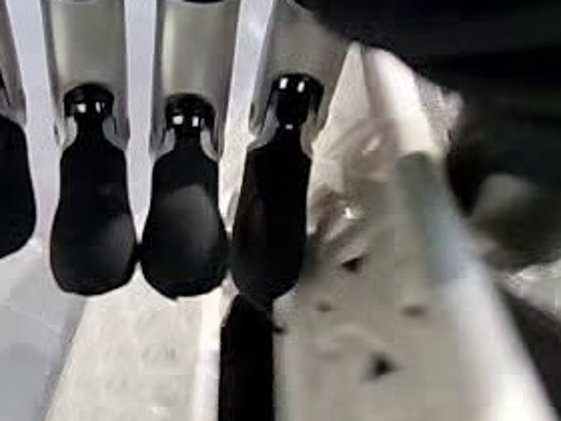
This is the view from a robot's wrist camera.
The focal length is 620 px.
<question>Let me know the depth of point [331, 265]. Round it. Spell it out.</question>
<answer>Fifteen centimetres.</answer>
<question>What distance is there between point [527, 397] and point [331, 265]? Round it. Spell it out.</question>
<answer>Five centimetres.</answer>
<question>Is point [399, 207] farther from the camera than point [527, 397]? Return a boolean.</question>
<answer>True</answer>
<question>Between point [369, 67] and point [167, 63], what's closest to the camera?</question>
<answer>Point [167, 63].</answer>
